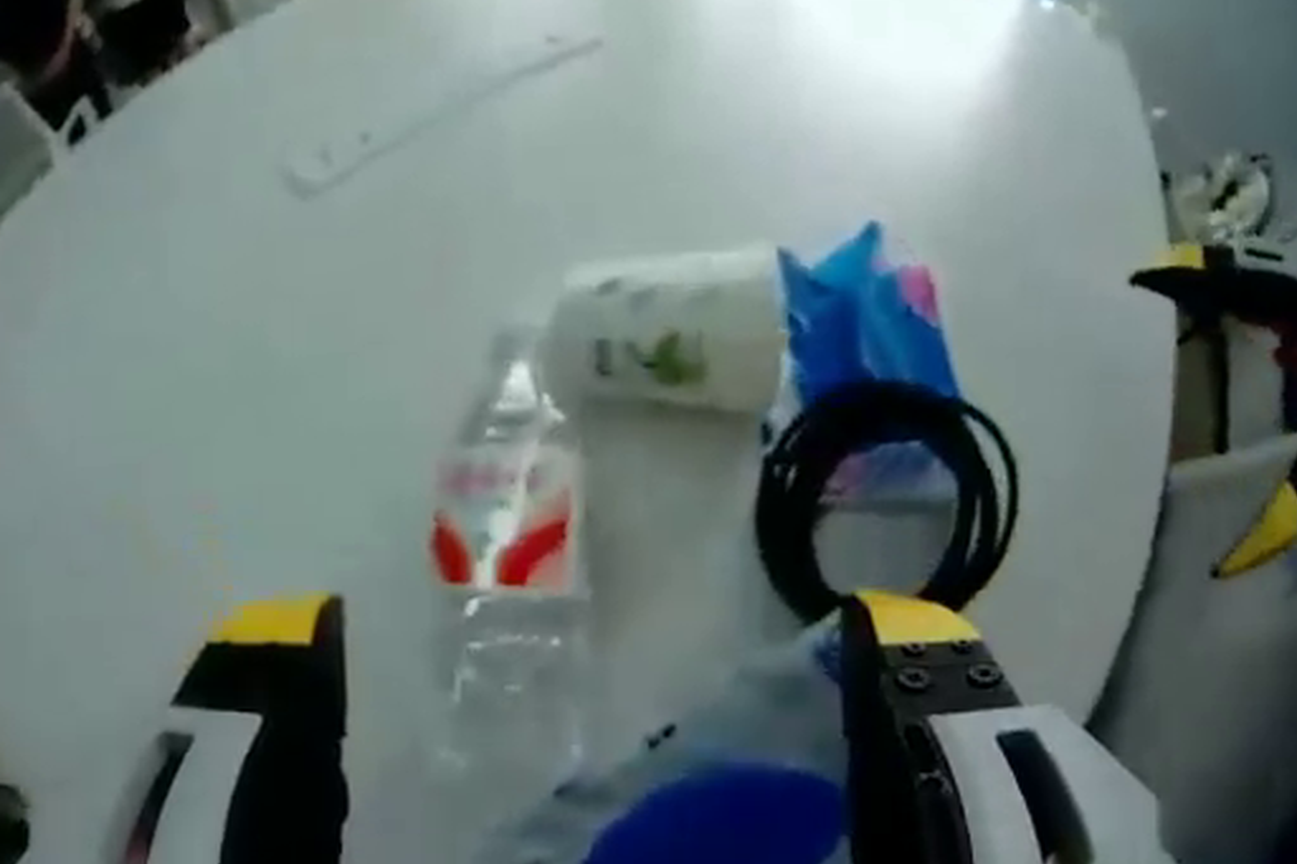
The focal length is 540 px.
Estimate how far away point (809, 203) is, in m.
0.295
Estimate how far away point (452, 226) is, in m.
0.294
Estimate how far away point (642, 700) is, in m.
0.170
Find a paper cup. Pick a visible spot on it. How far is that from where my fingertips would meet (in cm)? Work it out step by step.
Where the fingertips would meet: at (578, 581), depth ≈ 12.4 cm
Paper cup: at (677, 330), depth ≈ 18.6 cm
Forward = object depth − fingertip depth = 18.6 − 12.4 = 6.2 cm
Right of the fingertips ≈ 3.4 cm
Down from the fingertips ≈ -6.5 cm
Total distance = √(forward² + right² + down²) = √(6.2² + 3.4² + (-6.5)²) = 9.6 cm
